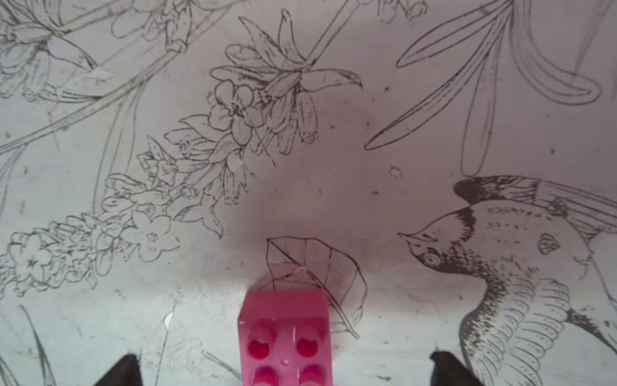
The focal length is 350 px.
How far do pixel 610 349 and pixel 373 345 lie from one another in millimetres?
90

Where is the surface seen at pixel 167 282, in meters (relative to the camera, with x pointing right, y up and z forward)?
(-0.057, -0.033, 0.141)

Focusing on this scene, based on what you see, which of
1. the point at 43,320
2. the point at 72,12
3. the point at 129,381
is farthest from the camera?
the point at 43,320

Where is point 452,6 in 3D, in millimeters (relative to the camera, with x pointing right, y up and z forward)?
(50, 61, 124)

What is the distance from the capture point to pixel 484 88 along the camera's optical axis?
12.9cm

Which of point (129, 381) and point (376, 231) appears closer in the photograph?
point (129, 381)

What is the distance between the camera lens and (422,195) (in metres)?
0.136

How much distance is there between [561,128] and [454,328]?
79mm

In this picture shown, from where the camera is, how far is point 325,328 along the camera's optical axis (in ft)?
0.409

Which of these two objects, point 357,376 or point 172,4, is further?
point 357,376

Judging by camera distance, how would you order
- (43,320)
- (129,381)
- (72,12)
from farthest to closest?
1. (43,320)
2. (72,12)
3. (129,381)

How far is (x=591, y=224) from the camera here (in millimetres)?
138

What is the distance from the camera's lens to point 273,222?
13.7cm

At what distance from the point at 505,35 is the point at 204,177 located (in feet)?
0.388

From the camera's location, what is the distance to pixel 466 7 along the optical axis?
0.124 meters

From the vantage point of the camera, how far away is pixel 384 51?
126 mm

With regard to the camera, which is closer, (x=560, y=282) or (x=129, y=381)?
(x=129, y=381)

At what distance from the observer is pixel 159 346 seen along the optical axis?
0.146 meters

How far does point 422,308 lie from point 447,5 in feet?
0.343

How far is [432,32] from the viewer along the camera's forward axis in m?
0.125

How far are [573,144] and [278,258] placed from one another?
0.374ft

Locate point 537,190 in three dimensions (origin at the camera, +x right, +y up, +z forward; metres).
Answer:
(0.083, 0.001, 0.136)

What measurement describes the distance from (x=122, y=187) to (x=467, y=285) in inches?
5.44
